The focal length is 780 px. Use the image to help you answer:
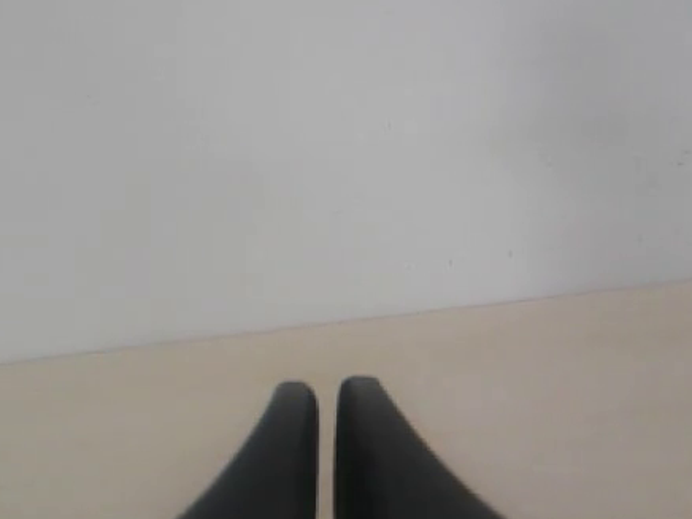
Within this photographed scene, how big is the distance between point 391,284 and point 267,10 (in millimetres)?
257

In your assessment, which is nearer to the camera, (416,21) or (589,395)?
(589,395)

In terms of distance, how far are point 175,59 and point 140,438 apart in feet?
0.979

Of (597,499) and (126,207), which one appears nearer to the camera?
(597,499)

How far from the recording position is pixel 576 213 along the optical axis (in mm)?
683

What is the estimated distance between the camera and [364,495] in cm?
8.4

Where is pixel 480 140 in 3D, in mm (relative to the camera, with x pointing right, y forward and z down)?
(112, 657, -100)

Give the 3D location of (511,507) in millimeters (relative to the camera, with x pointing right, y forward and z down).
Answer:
(95, 450, 141)

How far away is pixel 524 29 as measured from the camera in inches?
24.63

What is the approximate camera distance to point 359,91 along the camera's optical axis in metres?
0.640

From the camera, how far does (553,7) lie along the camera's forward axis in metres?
0.620

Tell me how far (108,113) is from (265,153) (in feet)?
0.435

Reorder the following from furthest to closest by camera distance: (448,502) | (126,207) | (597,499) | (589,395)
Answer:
(126,207), (589,395), (597,499), (448,502)

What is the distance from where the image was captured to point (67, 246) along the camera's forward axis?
68.3cm

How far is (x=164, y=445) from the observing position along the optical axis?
553 millimetres

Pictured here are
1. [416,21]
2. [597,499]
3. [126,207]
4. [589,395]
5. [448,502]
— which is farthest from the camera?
[126,207]

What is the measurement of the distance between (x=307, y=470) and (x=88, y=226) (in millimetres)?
631

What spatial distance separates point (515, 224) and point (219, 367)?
0.283 meters

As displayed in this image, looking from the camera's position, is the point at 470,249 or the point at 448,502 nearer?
the point at 448,502

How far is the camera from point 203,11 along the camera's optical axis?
0.616 meters

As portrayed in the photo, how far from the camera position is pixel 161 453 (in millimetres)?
542

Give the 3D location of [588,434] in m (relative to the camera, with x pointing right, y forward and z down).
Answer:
(0.156, 0.509, 0.112)

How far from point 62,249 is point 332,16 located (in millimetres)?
308
